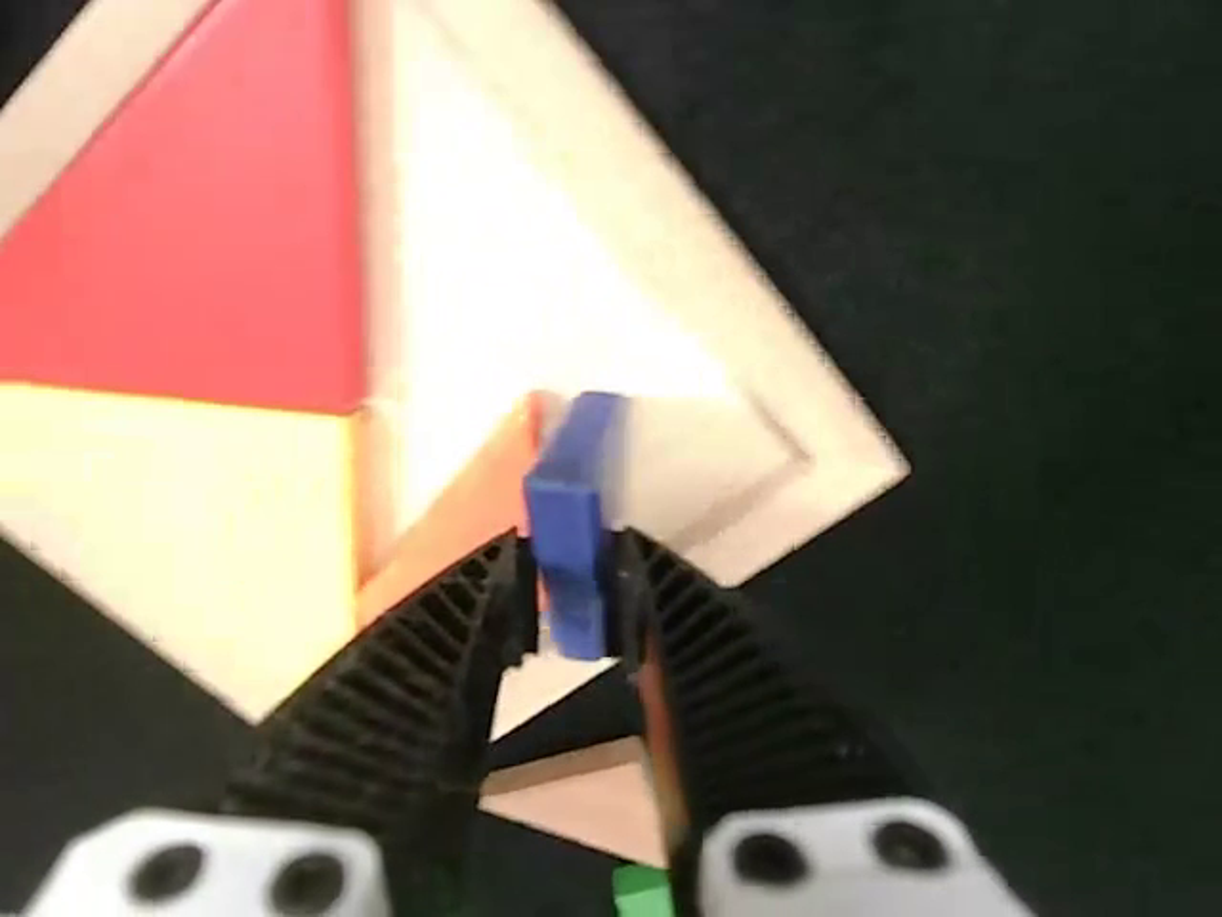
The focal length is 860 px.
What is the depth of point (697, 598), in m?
0.113
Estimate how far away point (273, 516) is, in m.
0.146
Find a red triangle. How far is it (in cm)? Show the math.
Pixel: (184, 266)
Opposite edges: (182, 39), (182, 396)
Span in pixels = 396 - 39 = 357 px
Physical span: about 5.1 cm
Distance = focal length * physical span / span in pixels = 860 * 5.1 / 357 = 12.3 cm
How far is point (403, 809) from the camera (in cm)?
8.1
